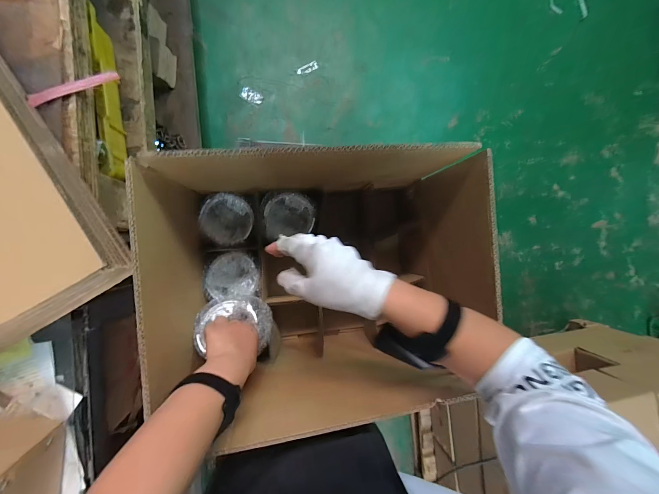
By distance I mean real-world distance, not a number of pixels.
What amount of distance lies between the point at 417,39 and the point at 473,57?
26.8 cm

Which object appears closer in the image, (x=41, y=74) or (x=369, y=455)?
(x=369, y=455)

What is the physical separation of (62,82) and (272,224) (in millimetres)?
356

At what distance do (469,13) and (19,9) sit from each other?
1564mm

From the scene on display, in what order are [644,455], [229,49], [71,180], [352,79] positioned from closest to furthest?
[644,455]
[71,180]
[229,49]
[352,79]

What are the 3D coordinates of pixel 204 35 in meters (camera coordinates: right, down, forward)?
(-0.505, -0.851, 1.140)

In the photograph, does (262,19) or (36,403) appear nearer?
(36,403)

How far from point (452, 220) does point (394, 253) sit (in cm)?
21.0

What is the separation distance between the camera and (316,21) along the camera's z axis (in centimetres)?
122.6

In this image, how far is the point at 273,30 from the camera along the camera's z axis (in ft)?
3.857

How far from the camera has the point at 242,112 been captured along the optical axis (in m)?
1.165

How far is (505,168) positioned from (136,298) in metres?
1.415

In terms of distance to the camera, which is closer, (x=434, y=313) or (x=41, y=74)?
(x=434, y=313)

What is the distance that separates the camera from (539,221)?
140.1 centimetres

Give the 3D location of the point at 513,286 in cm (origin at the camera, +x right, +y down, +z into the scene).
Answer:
(86.4, 18.5, 133.0)

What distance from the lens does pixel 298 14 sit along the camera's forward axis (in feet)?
3.990

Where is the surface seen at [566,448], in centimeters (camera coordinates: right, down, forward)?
(17.7, 15.0, 21.1)

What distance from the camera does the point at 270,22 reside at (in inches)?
46.44

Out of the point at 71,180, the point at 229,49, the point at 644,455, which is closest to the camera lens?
the point at 644,455

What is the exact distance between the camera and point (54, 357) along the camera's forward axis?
0.380 m

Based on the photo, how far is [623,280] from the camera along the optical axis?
4.667ft

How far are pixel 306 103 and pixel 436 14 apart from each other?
729 millimetres

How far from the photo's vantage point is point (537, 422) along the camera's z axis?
24.2cm
